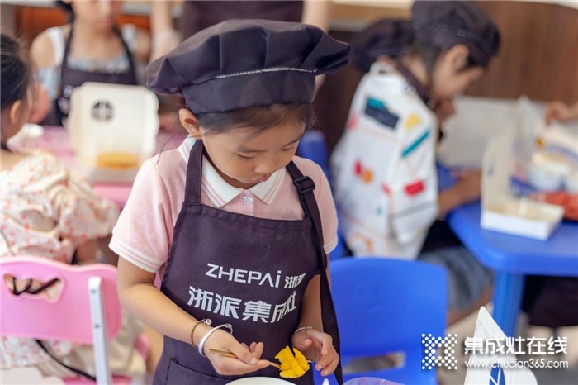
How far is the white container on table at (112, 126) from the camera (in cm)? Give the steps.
Edges: (112, 84), (112, 182)
Physical span ≈ 25.8 cm
Apparent span = 182 − 84 = 98 px
Focal length ≈ 660 px
Distance from the camera = focal length × physical span ÷ apparent span = 660 × 25.8 ÷ 98 = 173.8 cm
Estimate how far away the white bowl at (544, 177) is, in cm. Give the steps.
Edges: (528, 175), (563, 175)
Physical span ≈ 10.1 cm
Apparent span = 563 − 528 = 35 px
Distance from the camera = focal length × physical span ÷ apparent span = 660 × 10.1 ÷ 35 = 190.5 cm
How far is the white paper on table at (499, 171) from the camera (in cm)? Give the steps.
Edges: (510, 126), (510, 234)
Physical span ≈ 27.4 cm
Apparent span = 234 − 126 = 108 px
Distance from the camera = focal length × physical span ÷ apparent span = 660 × 27.4 ÷ 108 = 167.4 cm
